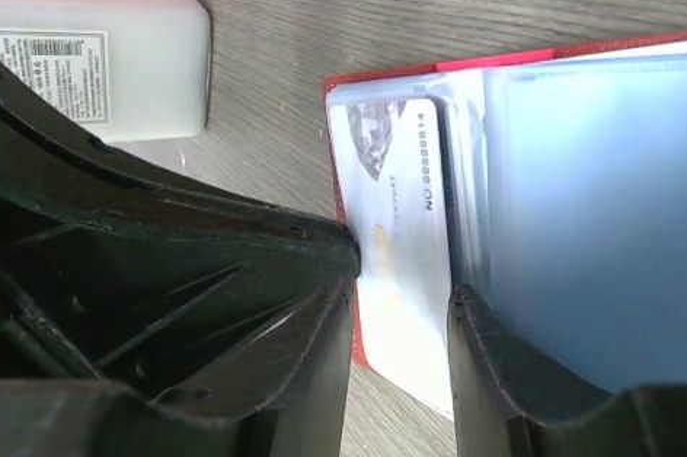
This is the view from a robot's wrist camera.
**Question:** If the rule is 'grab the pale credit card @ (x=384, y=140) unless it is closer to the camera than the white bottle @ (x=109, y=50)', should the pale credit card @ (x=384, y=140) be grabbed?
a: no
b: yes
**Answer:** a

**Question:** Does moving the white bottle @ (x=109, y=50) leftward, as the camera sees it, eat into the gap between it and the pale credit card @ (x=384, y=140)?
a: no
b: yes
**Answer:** a

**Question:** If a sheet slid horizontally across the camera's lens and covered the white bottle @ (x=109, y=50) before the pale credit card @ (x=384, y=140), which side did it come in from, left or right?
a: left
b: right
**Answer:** a

